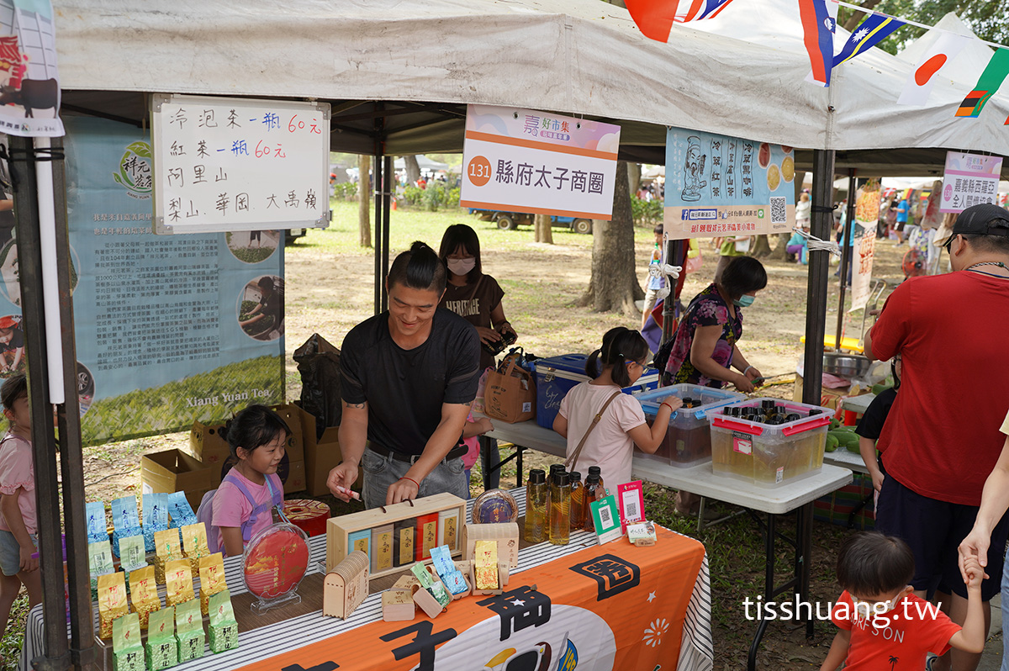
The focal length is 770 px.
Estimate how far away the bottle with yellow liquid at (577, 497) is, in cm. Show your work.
Edges: (576, 471), (577, 529)
True span: about 21.0 cm
Apparent span = sqrt((577 - 576)^2 + (529 - 471)^2) = 58 px
Depth = focal length * true span / apparent span = 770 * 21.0 / 58 = 278.8 cm
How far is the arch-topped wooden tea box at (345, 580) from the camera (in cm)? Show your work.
Edges: (347, 555), (345, 619)
True span: about 17.5 cm
Apparent span = sqrt((347 - 345)^2 + (619 - 555)^2) = 64 px
Depth = focal length * true span / apparent span = 770 * 17.5 / 64 = 210.5 cm
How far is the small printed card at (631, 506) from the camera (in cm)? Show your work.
Edges: (619, 484), (624, 533)
True span: about 17.7 cm
Apparent span = sqrt((624 - 619)^2 + (533 - 484)^2) = 49 px
Depth = focal length * true span / apparent span = 770 * 17.7 / 49 = 278.1 cm
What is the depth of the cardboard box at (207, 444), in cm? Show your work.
Edges: (209, 422), (209, 464)
True span: about 24.4 cm
Apparent span = 464 - 422 = 42 px
Depth = focal length * true span / apparent span = 770 * 24.4 / 42 = 447.3 cm
